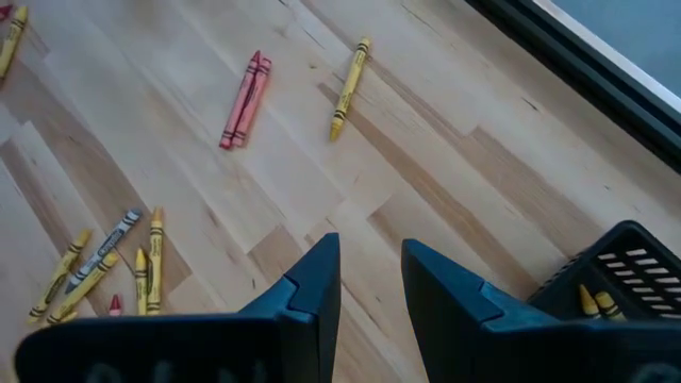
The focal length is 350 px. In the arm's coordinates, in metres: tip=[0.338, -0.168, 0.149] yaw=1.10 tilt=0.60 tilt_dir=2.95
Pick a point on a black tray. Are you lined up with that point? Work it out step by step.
Black tray: pixel (628, 270)
Where the gripper would land, going straight down: (398, 260)
Gap right in the image ≈ 0.145 m
Gap up in the image ≈ -0.007 m
Image right, in the arm's axes = (cos(yaw), sin(yaw)) = (cos(1.10), sin(1.10)) = (0.454, 0.891)
Image up, in the arm's axes = (-sin(yaw), cos(yaw)) = (-0.891, 0.454)
Move = gap right × image right + gap up × image up = 0.145 × (0.454, 0.891) + (-0.007) × (-0.891, 0.454) = (0.072, 0.126) m
New position = tip + move = (0.338, -0.168) + (0.072, 0.126) = (0.410, -0.042) m
Distance to move = √(0.072² + 0.126²) = 0.145 m
Lined up (within 0.02 m)? 0.145 ≥ 0.02, so no
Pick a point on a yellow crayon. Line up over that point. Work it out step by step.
Yellow crayon: pixel (349, 87)
Where the gripper would land, going straight down: (398, 260)
Gap right in the image ≈ -0.036 m
Gap up in the image ≈ 0.140 m
Image right, in the arm's axes = (cos(yaw), sin(yaw)) = (cos(1.10), sin(1.10)) = (0.454, 0.891)
Image up, in the arm's axes = (-sin(yaw), cos(yaw)) = (-0.891, 0.454)
Move = gap right × image right + gap up × image up = -0.036 × (0.454, 0.891) + 0.140 × (-0.891, 0.454) = (-0.141, 0.031) m
New position = tip + move = (0.338, -0.168) + (-0.141, 0.031) = (0.197, -0.137) m
Distance to move = √((-0.141)² + 0.031²) = 0.144 m
Lined up before the move (within 0.02 m)? 0.144 ≥ 0.02, so no
